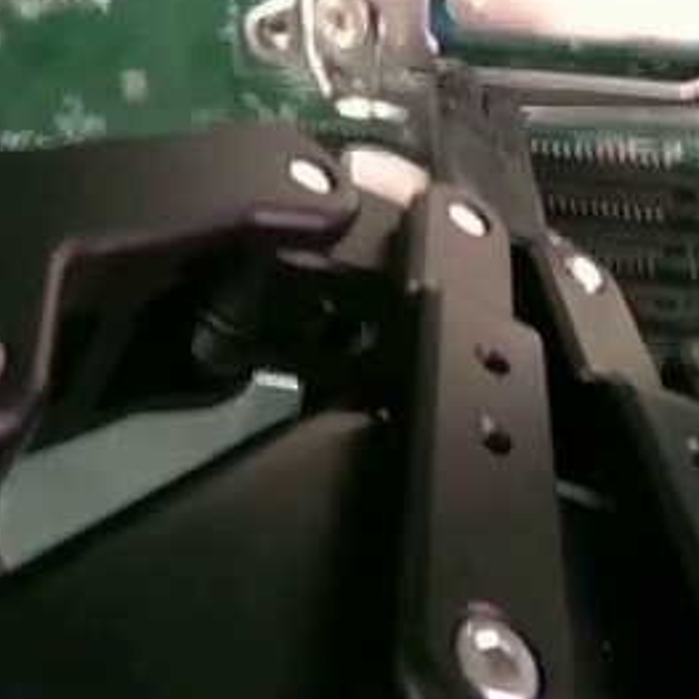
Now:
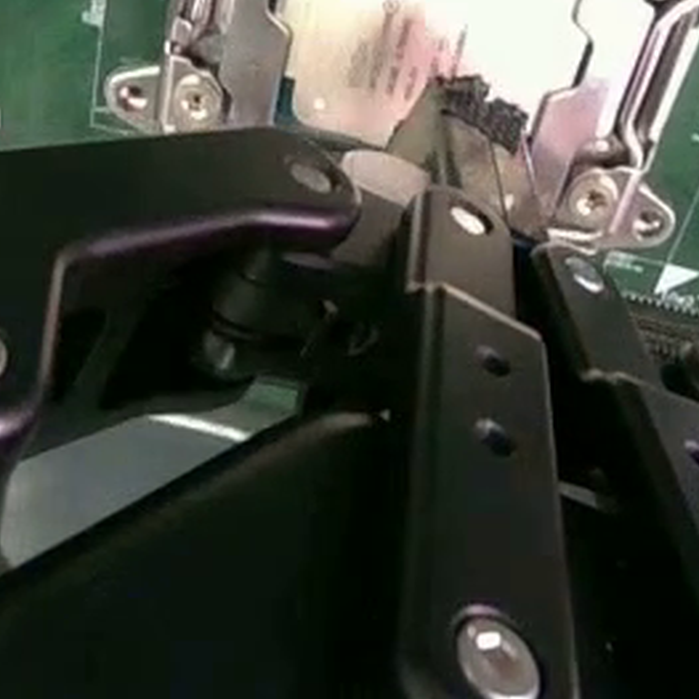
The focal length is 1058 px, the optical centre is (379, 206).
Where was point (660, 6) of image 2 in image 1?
out of view
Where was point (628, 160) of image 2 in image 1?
out of view
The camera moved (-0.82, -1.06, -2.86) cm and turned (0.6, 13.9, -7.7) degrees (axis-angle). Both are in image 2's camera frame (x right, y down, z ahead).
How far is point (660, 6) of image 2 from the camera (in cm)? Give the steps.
Same point in image 1: out of view, so can't triangulate
Estimated depth ~ 16.6 cm
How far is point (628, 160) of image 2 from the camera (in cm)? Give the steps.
Same point in image 1: out of view, so can't triangulate
Estimated depth ~ 17.9 cm
